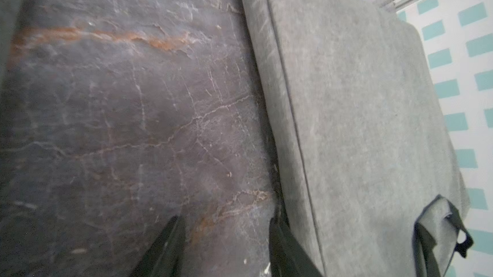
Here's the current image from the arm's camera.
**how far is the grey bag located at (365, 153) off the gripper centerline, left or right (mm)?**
right by 107 millimeters

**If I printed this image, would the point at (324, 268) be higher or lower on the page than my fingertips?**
lower

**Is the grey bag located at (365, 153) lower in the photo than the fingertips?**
no

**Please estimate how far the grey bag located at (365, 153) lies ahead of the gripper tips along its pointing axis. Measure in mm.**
56 millimeters

